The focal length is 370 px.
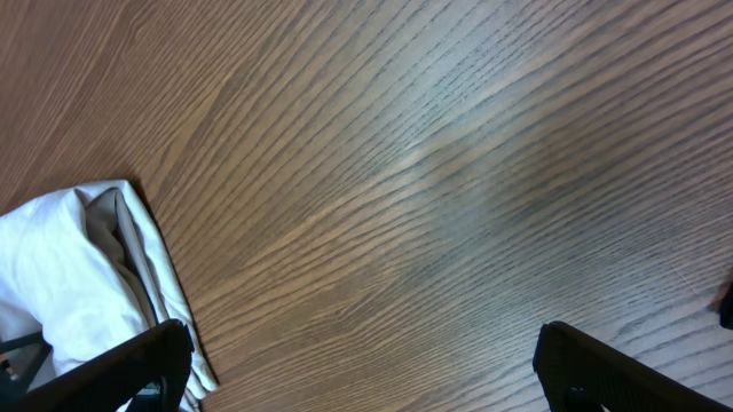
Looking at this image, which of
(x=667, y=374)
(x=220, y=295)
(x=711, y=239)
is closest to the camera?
(x=711, y=239)

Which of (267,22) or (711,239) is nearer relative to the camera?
(711,239)

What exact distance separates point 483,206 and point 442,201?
0.026 metres

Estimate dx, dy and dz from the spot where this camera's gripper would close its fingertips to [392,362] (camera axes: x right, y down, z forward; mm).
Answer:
(23, 89, 196)

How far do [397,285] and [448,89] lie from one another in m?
0.139

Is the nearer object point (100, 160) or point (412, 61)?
point (412, 61)

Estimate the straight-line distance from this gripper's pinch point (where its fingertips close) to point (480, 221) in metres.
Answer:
0.165

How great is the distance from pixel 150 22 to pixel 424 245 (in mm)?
271

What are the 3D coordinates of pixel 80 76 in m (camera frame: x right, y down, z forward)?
(-0.251, -0.114, 0.327)

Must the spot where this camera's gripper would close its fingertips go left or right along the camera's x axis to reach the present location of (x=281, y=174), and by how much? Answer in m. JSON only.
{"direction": "left", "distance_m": 0.062}

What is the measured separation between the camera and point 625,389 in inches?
2.55

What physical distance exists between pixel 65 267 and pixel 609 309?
43.7 cm

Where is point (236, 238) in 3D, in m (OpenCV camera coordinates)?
(-0.107, 0.029, 0.312)

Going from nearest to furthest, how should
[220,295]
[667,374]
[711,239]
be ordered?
[711,239], [667,374], [220,295]

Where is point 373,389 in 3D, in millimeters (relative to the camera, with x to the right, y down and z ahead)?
(9, 152, 303)

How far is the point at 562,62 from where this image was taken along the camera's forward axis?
0.664 ft

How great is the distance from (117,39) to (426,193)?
28.2 cm

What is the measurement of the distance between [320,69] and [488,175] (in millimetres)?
131

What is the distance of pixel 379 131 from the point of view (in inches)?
9.73

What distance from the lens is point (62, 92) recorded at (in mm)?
340

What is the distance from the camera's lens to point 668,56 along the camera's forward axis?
0.186 metres

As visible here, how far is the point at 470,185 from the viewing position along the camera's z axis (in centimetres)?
23.6

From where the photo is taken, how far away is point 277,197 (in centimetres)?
28.8

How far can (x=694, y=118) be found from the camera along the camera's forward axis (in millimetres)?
189

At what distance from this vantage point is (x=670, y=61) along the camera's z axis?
18.6 cm

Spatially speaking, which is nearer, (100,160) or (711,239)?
(711,239)

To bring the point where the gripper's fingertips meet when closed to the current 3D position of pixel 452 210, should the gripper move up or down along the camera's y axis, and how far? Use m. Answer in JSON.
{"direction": "up", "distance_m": 0.031}
